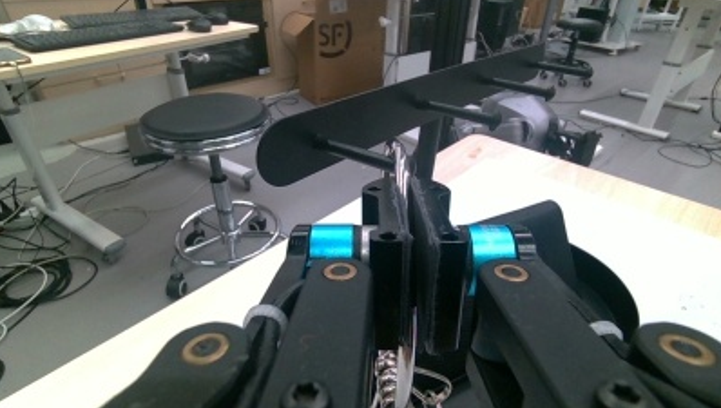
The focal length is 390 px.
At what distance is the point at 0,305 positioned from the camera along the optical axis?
113.3cm

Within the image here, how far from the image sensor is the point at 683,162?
1944mm

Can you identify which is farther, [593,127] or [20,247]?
[593,127]

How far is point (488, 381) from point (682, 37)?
8.914 ft

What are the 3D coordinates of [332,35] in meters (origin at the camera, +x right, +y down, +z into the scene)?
(-0.164, -0.993, 2.330)

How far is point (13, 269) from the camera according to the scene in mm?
1241

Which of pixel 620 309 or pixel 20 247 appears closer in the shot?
pixel 620 309

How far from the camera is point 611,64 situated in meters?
3.51

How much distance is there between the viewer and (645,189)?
1.709 feet

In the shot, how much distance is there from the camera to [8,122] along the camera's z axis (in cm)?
122.9

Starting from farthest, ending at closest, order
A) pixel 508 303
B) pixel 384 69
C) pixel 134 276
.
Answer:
pixel 384 69 → pixel 134 276 → pixel 508 303

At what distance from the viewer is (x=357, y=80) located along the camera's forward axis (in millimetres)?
2563

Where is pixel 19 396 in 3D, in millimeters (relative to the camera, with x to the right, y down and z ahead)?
(-234, 132, 271)

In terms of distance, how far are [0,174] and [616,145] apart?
9.800 feet

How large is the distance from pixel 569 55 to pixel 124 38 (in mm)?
3102

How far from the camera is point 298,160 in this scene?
0.14 m

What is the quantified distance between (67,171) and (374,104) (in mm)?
2098
